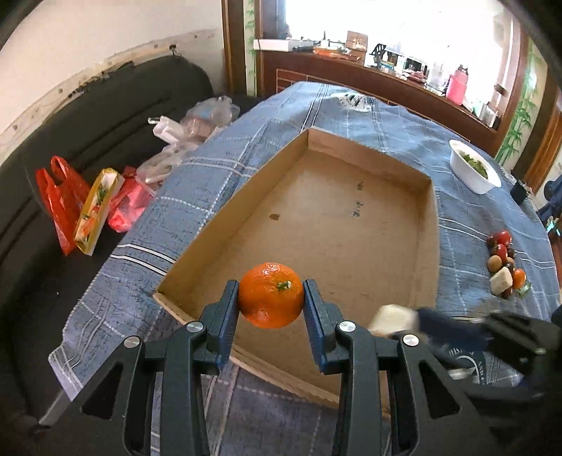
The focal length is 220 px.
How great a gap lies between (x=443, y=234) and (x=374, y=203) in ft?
0.375

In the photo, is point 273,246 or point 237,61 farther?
point 237,61

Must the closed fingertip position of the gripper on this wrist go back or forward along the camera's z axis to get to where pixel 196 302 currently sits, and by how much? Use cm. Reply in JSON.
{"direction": "forward", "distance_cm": 4.7}

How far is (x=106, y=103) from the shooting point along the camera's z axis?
613 millimetres

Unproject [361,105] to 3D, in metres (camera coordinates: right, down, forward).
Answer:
(0.242, -0.333, 0.470)

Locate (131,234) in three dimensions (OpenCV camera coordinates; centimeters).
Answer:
(-15.3, 0.5, 20.6)

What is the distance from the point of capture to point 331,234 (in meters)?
0.223

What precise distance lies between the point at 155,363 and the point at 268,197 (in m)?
0.216

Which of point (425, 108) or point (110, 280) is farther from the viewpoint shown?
point (425, 108)

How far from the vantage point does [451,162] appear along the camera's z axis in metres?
0.320

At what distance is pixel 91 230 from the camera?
0.530 meters

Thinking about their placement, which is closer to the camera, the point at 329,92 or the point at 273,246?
the point at 273,246

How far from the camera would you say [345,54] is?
2.197ft

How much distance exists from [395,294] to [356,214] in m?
0.103

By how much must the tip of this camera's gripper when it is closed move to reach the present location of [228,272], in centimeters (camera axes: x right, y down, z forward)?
(-3.9, 0.5, 6.6)

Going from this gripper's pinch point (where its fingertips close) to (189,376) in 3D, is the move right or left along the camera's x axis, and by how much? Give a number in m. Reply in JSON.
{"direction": "left", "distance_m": 0.025}

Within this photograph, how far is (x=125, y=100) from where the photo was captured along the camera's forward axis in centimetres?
67.0

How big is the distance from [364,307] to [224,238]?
148 mm

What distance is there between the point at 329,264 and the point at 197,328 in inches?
5.97

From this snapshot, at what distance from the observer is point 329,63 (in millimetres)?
695

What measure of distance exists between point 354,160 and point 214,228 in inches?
9.07

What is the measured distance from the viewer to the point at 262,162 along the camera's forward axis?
0.940ft

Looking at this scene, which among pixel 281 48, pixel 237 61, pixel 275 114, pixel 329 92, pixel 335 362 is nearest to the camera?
pixel 335 362

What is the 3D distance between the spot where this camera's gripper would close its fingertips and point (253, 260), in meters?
0.077

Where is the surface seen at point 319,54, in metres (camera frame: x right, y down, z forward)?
(0.212, -0.757, 0.690)

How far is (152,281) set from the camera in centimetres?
16.9

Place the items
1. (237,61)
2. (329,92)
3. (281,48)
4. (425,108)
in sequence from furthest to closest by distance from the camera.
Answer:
(237,61) → (281,48) → (425,108) → (329,92)
